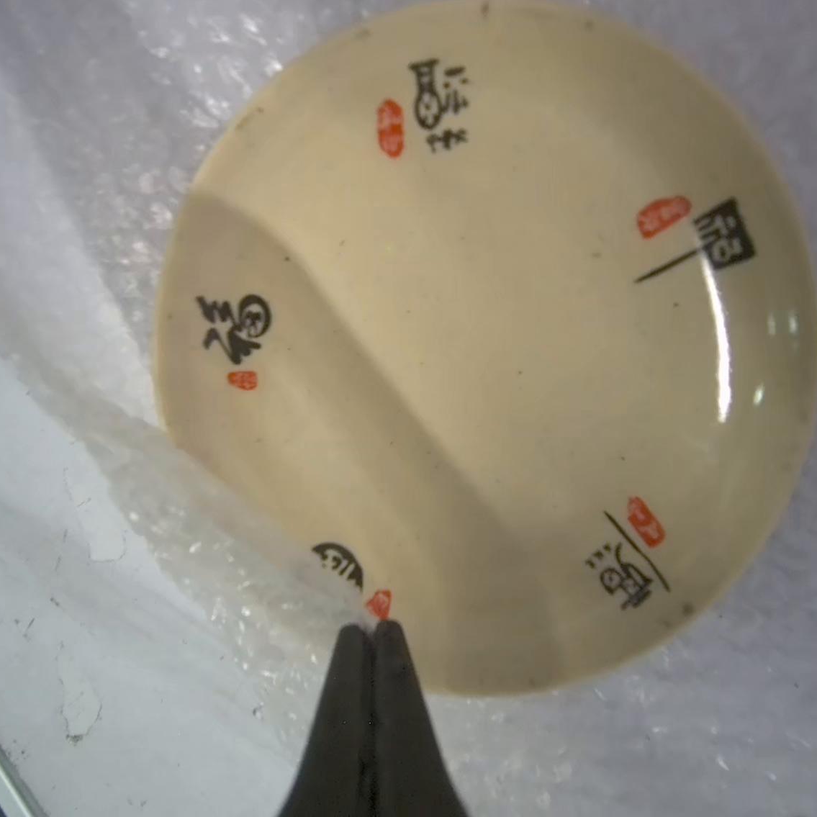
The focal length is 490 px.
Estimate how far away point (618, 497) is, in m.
0.121
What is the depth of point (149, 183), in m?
0.144
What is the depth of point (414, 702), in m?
0.073
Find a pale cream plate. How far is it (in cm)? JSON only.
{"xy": [491, 317], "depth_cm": 12.1}
